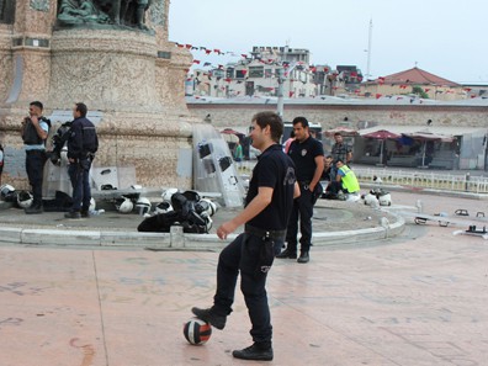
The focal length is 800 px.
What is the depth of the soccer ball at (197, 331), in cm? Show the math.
Endpoints: (182, 331), (212, 331)
True span ≈ 18.3 cm
Span in pixels = 212 - 182 = 30 px
Depth = focal length × true span / span in pixels = 800 × 18.3 / 30 = 488.0 cm
